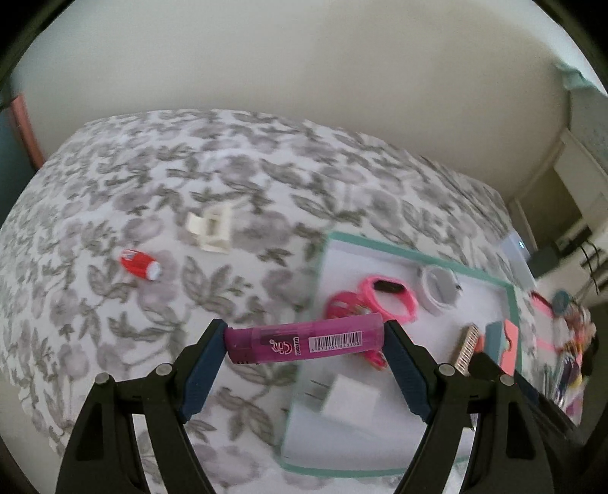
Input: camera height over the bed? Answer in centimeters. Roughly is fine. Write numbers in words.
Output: twenty-two centimetres
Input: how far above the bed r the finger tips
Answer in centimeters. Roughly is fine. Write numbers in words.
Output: nine centimetres
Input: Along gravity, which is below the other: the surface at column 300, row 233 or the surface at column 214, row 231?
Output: the surface at column 300, row 233
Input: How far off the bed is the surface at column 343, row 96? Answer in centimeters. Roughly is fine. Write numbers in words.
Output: six centimetres
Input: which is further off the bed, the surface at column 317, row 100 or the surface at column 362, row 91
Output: the surface at column 362, row 91
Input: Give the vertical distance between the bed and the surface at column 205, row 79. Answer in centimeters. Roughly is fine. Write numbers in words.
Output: seven centimetres
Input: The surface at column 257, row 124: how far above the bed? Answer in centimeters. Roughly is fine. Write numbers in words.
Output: zero centimetres
